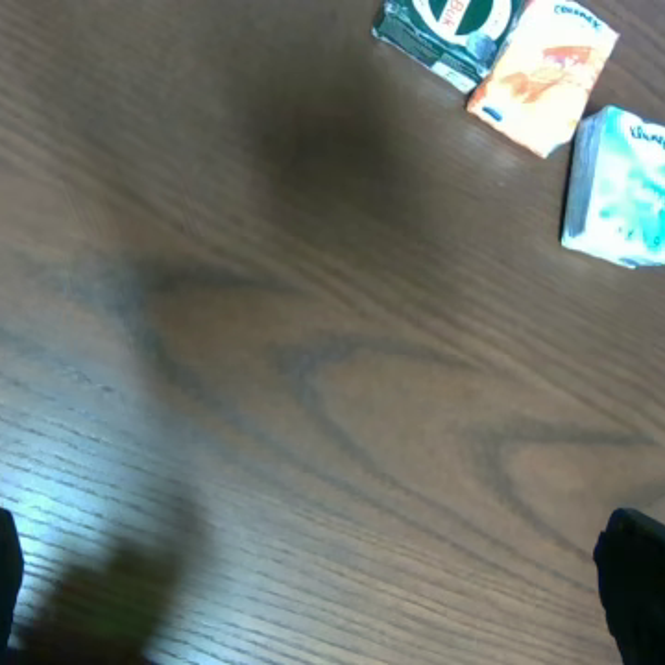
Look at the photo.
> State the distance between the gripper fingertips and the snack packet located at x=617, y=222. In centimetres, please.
28.1 centimetres
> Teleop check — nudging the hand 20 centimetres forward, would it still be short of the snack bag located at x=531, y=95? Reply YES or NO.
YES
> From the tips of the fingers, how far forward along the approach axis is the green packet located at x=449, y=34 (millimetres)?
256 millimetres
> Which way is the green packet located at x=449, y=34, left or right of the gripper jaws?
right
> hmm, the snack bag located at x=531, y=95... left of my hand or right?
right
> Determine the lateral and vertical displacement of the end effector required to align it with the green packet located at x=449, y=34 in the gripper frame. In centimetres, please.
right 7.2 centimetres, up 7.6 centimetres
